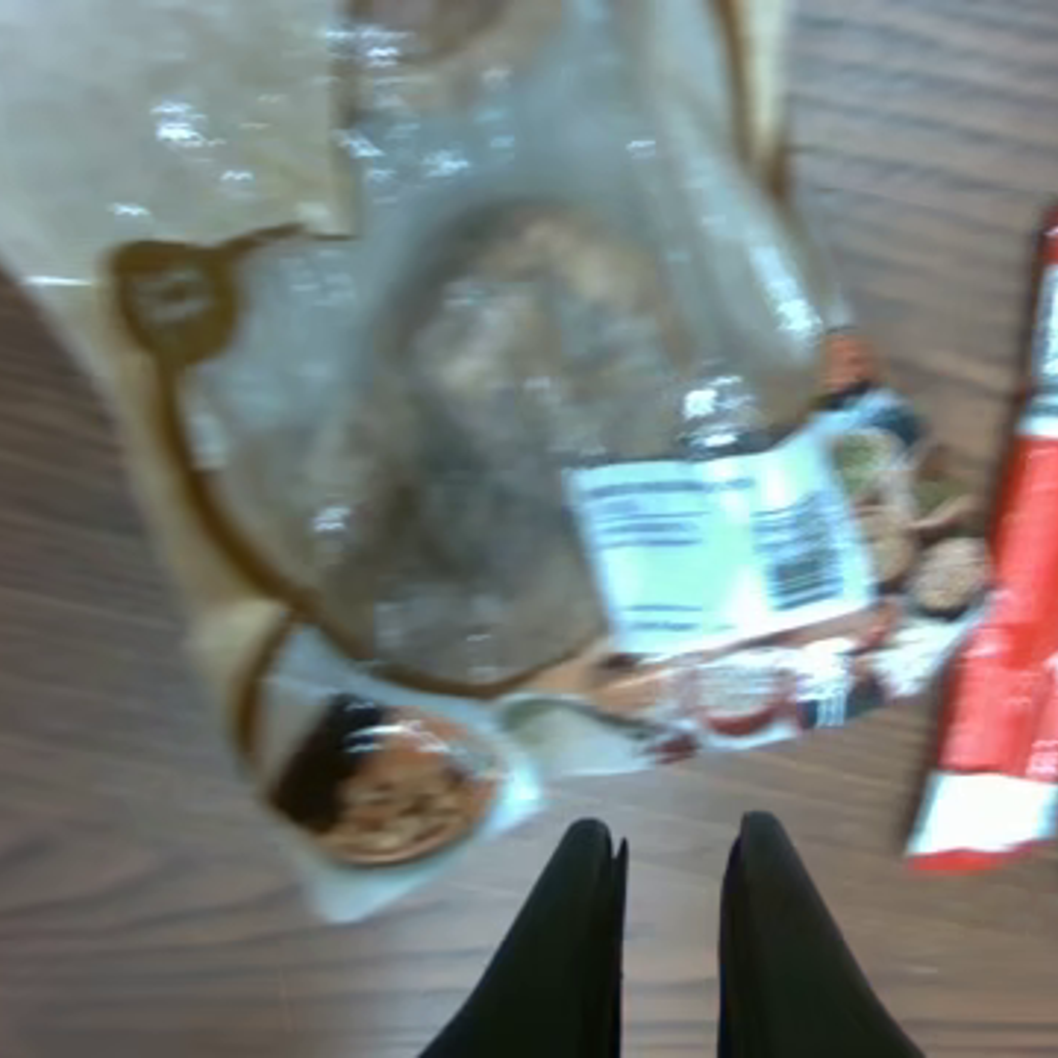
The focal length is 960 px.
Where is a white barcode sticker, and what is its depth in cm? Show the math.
Position in the image: (730, 559)
Edges: (595, 567), (853, 524)
Size in pixels = √((853 − 595)² + (567 − 524)²) = 262 px
Actual size ≈ 4.7 cm
Depth = focal length × actual size ÷ size in pixels = 960 × 4.7 ÷ 262 = 17.2 cm
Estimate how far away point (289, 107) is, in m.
0.142
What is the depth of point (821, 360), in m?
0.168
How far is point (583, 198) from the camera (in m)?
0.148
